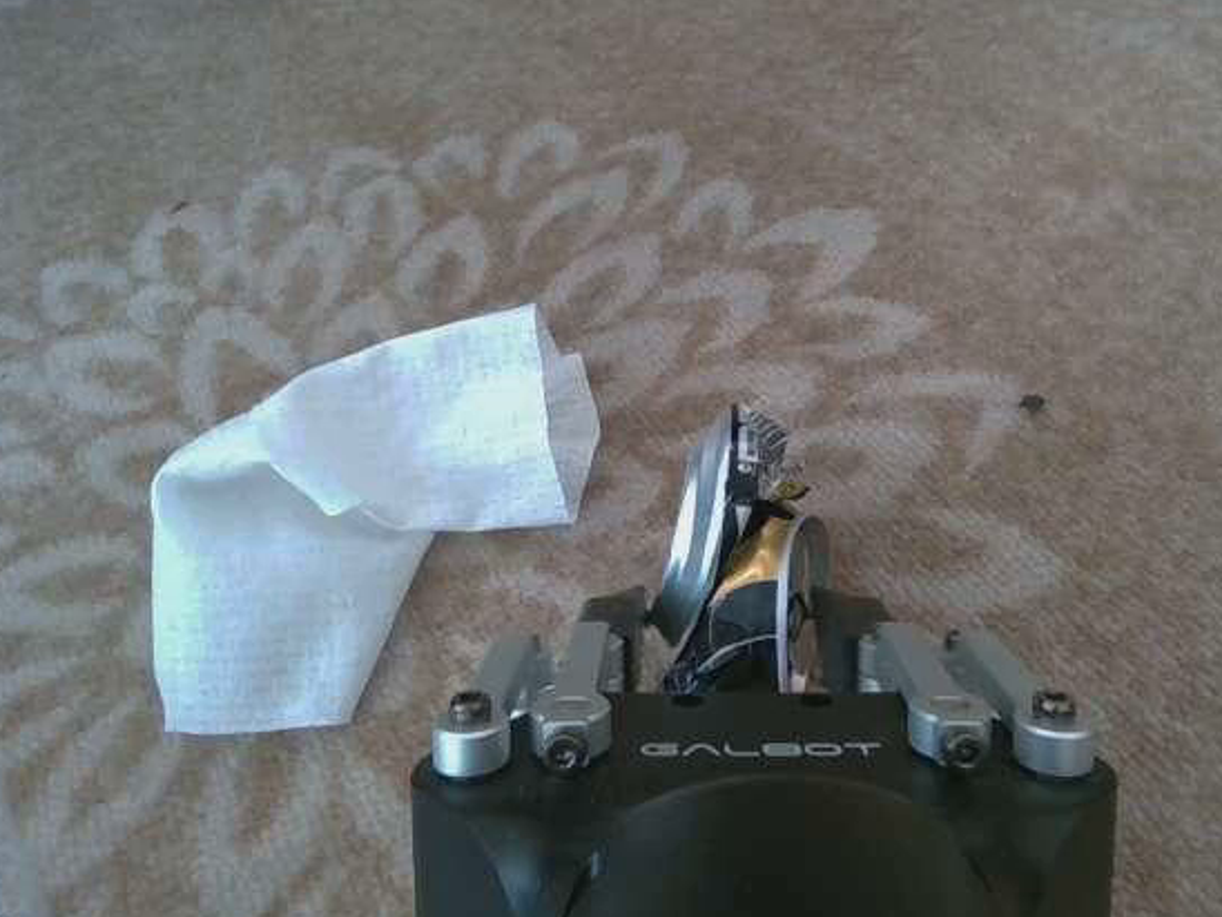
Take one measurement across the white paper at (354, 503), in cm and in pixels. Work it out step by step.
Physical span ≈ 14.1 cm
Edges: (156, 678), (548, 333)
Span in the image = √((548 − 156)² + (678 − 333)²) = 522 px
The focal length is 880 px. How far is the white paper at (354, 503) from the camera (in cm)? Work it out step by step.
Depth = focal length × physical span / span in the image = 880 × 14.1 / 522 = 23.8 cm
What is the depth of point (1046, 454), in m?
0.26
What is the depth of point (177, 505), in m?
0.23
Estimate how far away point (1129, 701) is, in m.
0.22
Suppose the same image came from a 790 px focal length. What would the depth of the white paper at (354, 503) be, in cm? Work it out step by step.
Depth = focal length × physical span / span in the image = 790 × 14.1 / 522 = 21.3 cm
